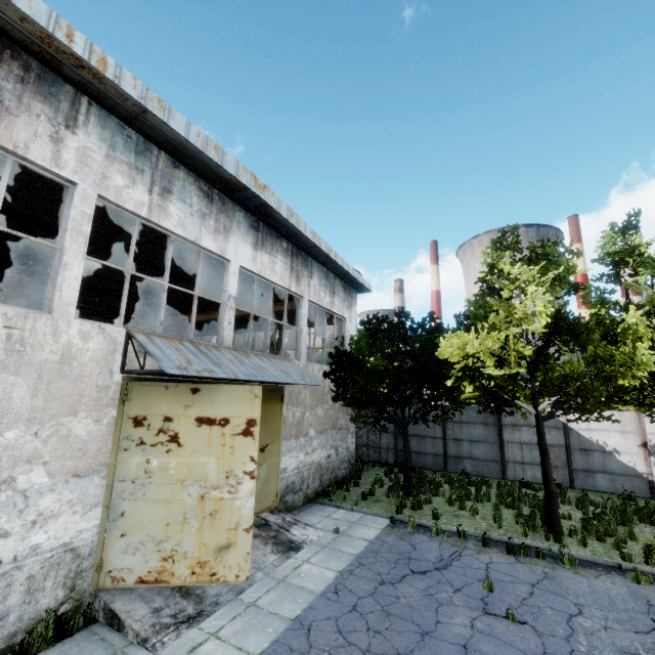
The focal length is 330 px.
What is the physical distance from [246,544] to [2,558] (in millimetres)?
3813

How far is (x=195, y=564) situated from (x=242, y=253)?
803 cm

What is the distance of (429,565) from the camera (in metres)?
8.17

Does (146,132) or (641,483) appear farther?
(641,483)

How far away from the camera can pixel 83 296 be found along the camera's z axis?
71.1ft

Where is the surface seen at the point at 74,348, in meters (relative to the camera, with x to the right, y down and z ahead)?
(-4.75, 0.39, 6.14)

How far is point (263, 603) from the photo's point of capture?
6.55 metres

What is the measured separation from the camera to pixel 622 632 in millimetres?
6000

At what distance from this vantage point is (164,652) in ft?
17.3

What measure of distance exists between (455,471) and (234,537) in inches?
602

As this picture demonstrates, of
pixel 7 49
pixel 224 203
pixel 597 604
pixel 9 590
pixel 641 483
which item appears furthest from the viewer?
pixel 641 483

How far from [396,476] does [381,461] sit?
469 cm

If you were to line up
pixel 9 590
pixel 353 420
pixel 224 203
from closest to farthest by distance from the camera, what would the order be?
pixel 9 590, pixel 224 203, pixel 353 420

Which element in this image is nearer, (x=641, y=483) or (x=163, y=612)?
(x=163, y=612)

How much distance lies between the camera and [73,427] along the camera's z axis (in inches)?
238

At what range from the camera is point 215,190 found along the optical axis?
376 inches

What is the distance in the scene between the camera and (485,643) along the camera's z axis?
223 inches

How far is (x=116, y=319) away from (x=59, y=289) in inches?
996

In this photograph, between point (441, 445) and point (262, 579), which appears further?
point (441, 445)

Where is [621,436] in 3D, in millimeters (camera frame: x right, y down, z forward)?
(13764, 5099, 15320)

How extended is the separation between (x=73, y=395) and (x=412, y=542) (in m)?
9.23

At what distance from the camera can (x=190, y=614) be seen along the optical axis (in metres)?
6.07

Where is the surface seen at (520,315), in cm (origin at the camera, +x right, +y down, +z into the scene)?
(642, -39, 1091)
